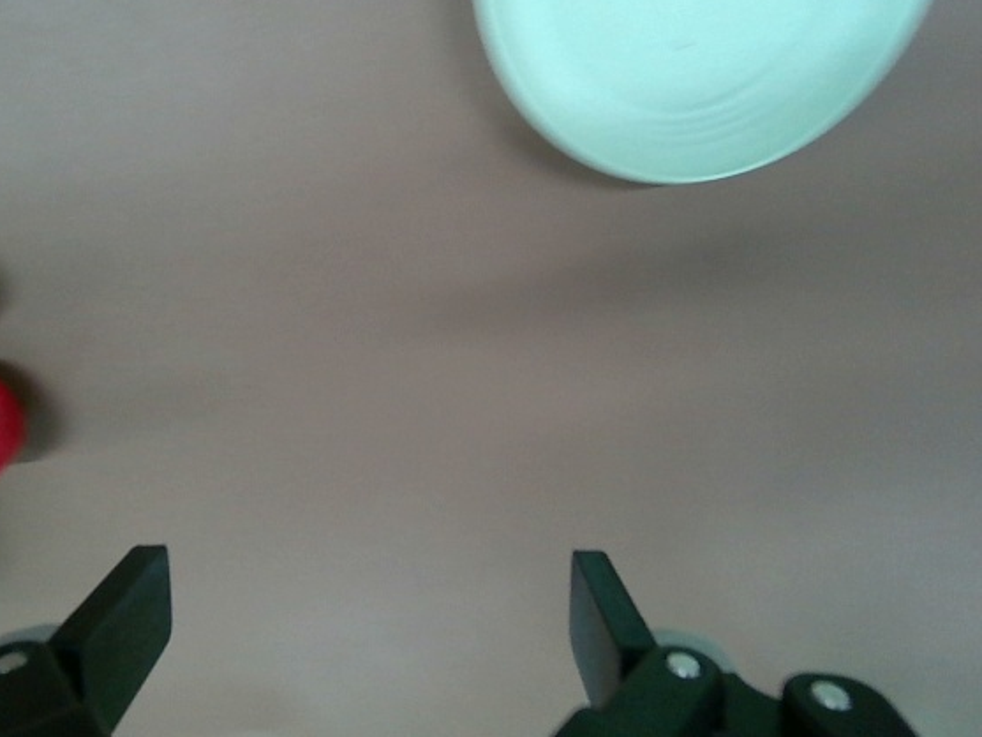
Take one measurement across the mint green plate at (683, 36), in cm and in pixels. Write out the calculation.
Real size: about 22.0 cm
Edges: (482, 37), (910, 37)
Apparent size = 910 - 482 = 428 px
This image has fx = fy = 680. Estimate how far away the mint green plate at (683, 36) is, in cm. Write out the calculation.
Depth = focal length * real size / apparent size = 680 * 22.0 / 428 = 35.0 cm
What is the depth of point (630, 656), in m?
0.11
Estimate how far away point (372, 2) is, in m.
0.36
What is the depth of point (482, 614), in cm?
53.3
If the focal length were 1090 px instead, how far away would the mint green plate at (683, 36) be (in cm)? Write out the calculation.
Depth = focal length * real size / apparent size = 1090 * 22.0 / 428 = 56.0 cm
